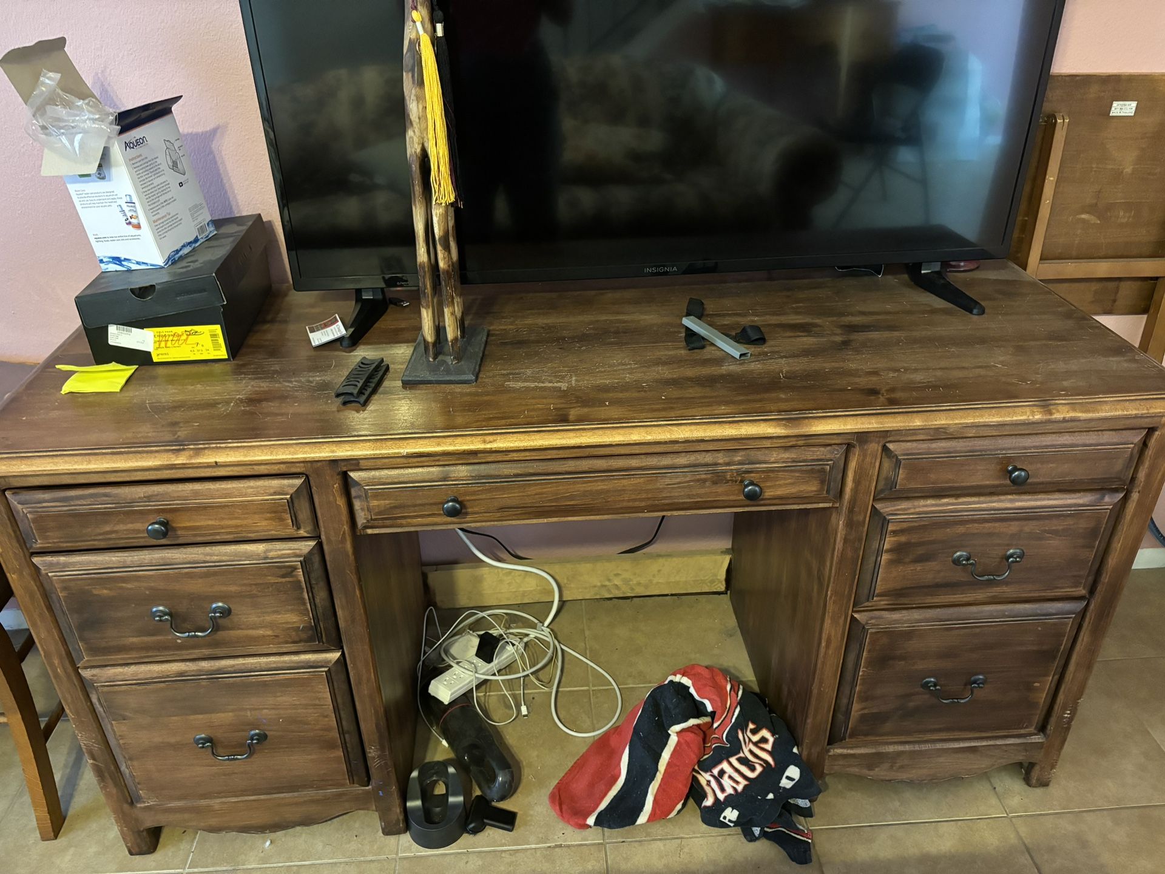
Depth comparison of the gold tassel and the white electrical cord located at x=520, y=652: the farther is the white electrical cord.
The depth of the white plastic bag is 1.35 meters.
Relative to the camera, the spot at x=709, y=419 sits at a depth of 1.28 meters.
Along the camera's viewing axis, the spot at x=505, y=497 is 1.32 meters out.
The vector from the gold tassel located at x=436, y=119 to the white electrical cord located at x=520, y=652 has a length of 0.97 meters.
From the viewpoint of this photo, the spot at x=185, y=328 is 1.41 meters away.
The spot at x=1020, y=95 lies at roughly 1.48 meters from the camera.
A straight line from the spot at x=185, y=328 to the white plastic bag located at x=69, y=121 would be 0.29 meters long.
